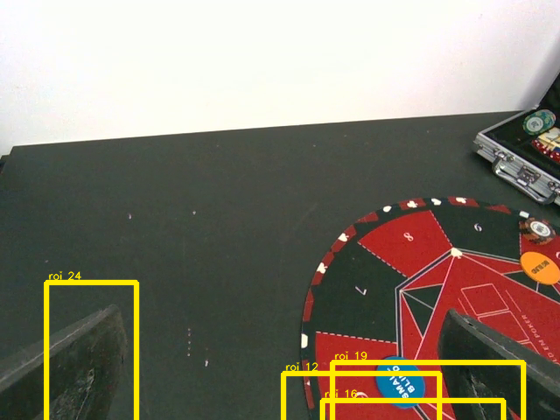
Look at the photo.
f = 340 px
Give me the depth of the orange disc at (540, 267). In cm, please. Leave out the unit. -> 44.5
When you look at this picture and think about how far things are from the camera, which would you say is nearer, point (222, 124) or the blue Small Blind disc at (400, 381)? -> blue Small Blind disc at (400, 381)
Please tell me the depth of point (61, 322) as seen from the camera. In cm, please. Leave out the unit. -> 35.9
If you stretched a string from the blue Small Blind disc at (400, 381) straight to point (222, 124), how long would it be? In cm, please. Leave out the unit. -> 46.5
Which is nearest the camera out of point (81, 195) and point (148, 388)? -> point (148, 388)
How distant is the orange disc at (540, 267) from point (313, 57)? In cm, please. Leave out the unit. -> 44.0
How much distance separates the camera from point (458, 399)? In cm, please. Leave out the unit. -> 8.5
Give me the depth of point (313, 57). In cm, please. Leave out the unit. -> 54.1
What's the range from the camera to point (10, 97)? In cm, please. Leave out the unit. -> 48.5
